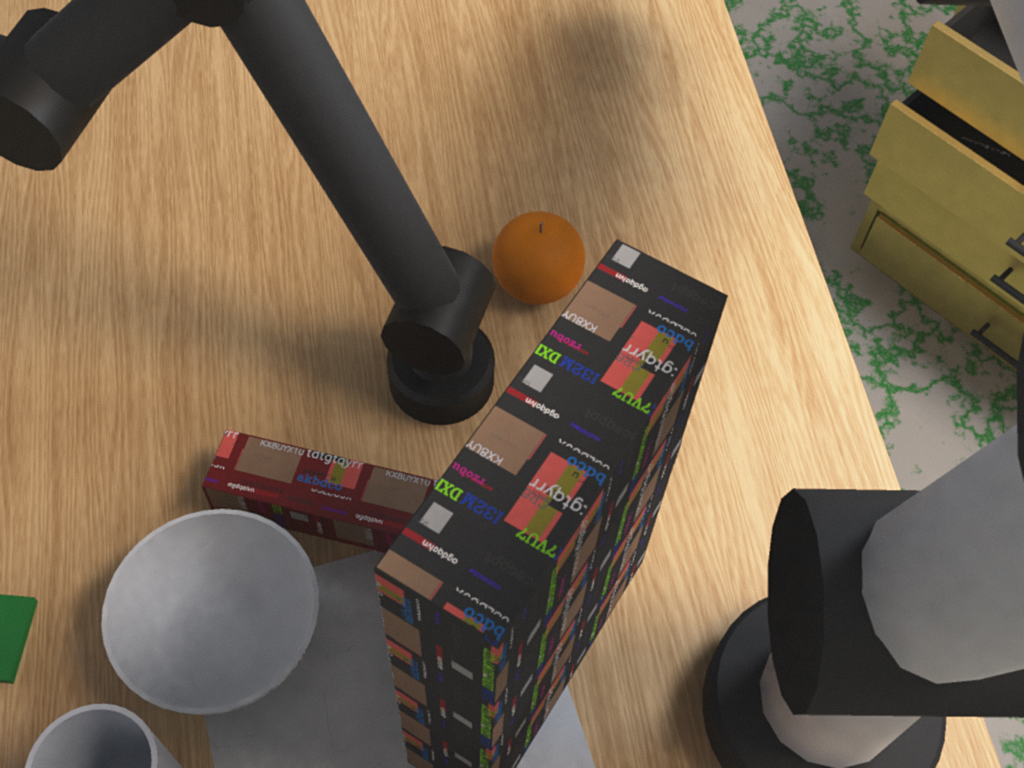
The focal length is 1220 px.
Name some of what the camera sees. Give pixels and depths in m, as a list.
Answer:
- bowl [210, 612]: 0.784 m

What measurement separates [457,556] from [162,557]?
0.364 meters

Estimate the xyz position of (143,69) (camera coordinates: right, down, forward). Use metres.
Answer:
(-0.312, -0.266, 1.030)

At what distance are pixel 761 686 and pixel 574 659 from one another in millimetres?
114

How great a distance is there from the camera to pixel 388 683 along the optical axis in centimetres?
76.8

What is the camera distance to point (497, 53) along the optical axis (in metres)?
1.052

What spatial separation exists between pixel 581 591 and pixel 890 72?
192.5 centimetres

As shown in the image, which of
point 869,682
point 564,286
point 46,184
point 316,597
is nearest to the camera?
point 869,682

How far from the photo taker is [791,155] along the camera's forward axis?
2.160 m

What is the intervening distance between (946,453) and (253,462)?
135.1cm

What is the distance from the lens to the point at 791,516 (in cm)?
60.3

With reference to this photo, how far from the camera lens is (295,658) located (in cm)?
72.7

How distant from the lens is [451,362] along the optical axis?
0.791 metres

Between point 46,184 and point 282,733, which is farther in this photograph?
point 46,184

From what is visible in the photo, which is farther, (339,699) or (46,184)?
(46,184)

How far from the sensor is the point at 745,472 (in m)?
0.852

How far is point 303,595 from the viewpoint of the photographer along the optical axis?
770 mm

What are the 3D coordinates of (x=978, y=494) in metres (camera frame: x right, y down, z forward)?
(0.162, 0.038, 0.423)
